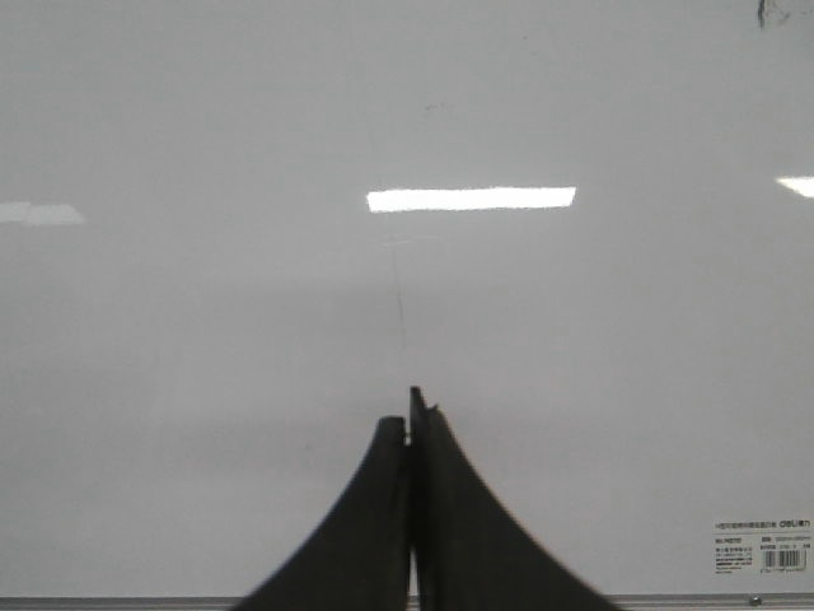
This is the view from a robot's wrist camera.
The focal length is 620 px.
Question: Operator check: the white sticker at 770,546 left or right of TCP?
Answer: It's right for the white sticker at 770,546.

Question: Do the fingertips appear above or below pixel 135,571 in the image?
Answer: The fingertips appear above pixel 135,571 in the image.

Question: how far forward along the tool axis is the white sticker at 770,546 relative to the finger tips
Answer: Close to 15.0 cm.

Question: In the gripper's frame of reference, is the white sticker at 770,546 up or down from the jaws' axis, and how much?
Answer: The gripper should go 15.5 cm down.

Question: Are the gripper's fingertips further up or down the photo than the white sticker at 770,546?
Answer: The gripper's fingertips are further up in the photo.

